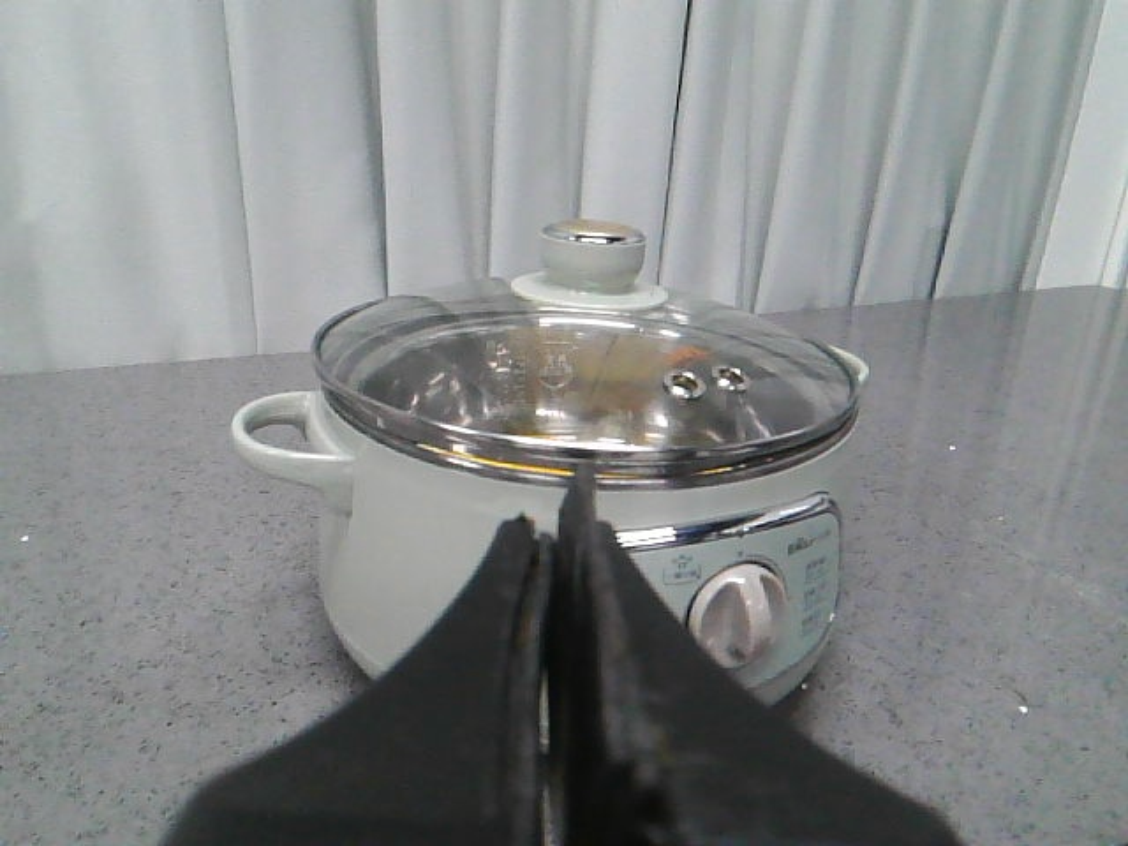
Give your best guess for how wide the lid knob at pixel 593,256 is. Report lengths in cm.
=> 4.3 centimeters.
nearer the camera? the pot or the lid knob at pixel 593,256
=> The pot.
